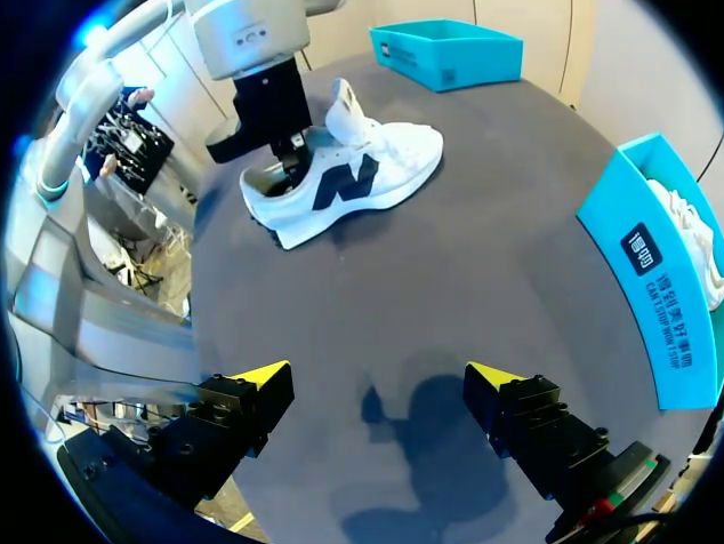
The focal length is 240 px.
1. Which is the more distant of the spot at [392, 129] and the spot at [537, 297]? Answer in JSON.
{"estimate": "spot at [392, 129]"}
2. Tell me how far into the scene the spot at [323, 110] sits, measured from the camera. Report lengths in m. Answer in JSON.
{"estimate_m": 0.498}
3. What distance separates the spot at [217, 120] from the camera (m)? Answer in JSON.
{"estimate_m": 1.491}
